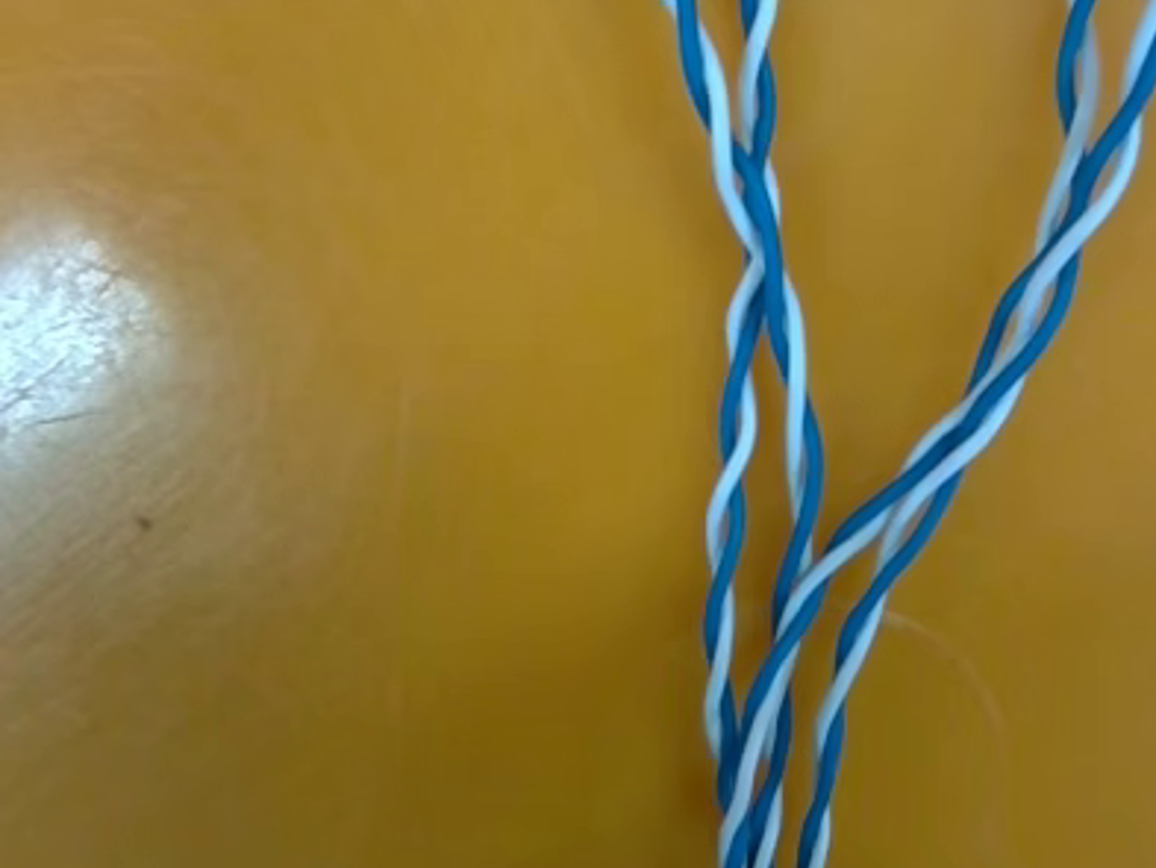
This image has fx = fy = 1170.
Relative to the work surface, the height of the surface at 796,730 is 0.0 centimetres.
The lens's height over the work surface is 7.9 centimetres.
